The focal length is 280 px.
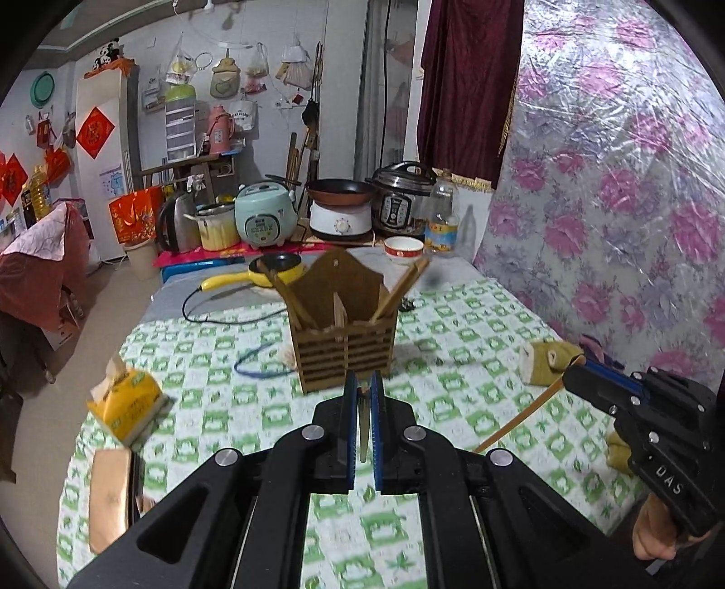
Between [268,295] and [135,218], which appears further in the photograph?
[135,218]

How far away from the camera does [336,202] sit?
0.858 meters

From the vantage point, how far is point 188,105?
127.1cm

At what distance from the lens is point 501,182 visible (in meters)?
0.681

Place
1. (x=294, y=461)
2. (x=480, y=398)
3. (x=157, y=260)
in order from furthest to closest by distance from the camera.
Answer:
(x=157, y=260) > (x=480, y=398) > (x=294, y=461)

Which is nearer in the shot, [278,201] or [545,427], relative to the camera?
[545,427]

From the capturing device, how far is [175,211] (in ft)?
2.637

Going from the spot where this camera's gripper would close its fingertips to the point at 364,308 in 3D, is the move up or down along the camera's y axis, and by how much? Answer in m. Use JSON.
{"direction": "up", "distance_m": 0.035}

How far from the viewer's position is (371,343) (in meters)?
0.396

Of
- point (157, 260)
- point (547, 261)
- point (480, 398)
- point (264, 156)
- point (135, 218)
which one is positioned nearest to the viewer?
point (480, 398)

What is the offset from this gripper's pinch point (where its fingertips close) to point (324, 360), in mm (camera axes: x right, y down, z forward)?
(-55, 38, 253)

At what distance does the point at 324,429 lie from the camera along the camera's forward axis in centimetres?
8.0

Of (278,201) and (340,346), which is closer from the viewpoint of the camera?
(340,346)

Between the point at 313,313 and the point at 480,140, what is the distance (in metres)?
0.740

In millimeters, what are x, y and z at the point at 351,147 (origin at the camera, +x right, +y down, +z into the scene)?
(-102, -1342, 2048)

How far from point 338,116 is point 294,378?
2181 millimetres

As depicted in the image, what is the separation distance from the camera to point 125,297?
135.1 centimetres

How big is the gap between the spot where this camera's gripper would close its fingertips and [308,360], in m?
0.255

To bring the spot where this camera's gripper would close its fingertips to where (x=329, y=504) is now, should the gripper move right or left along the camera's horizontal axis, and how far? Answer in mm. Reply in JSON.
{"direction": "left", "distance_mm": 39}

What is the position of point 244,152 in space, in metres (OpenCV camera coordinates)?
(-1.010, -1.325, 1.942)

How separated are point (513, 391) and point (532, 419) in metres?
0.063

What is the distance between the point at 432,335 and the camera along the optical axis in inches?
21.06

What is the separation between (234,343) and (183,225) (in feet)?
2.146

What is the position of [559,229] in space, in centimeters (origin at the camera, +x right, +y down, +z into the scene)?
(49.0, -20.0, 55.4)

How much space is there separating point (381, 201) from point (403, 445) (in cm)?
98.2

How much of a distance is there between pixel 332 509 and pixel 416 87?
1.523m

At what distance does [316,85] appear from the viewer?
172.0cm
